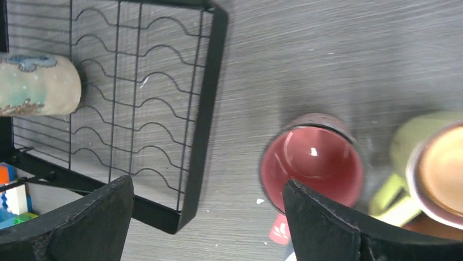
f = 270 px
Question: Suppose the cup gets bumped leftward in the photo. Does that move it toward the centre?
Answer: no

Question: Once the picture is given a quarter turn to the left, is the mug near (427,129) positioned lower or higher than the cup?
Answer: higher

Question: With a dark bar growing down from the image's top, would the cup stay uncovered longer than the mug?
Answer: no

